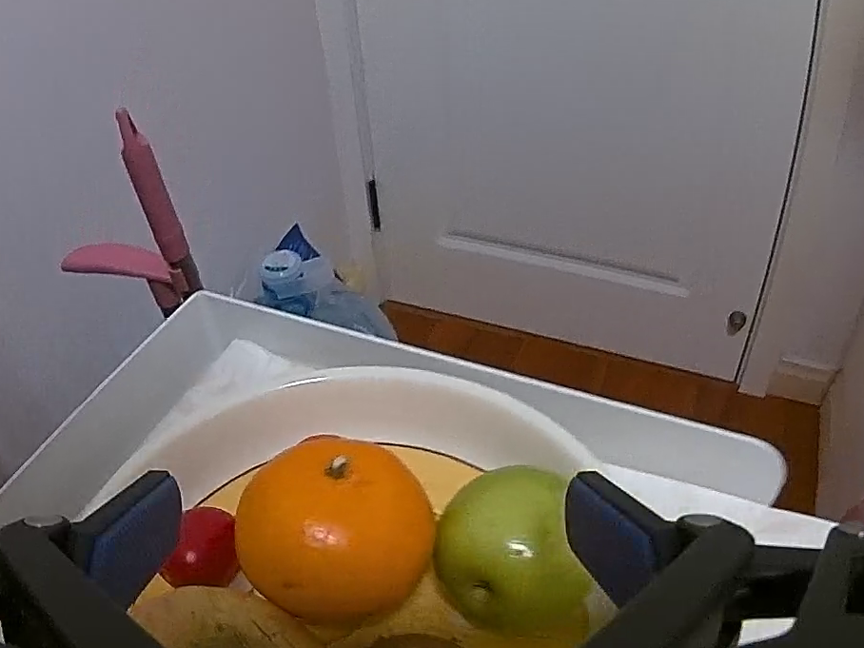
Could you tell me whether the big orange would fit into a gap 4 cm wide?
a: No b: Yes
=> a: No
The big orange seen at (335, 520) to the green apple seen at (509, 572), how far?
a: 5 cm b: 8 cm
=> a: 5 cm
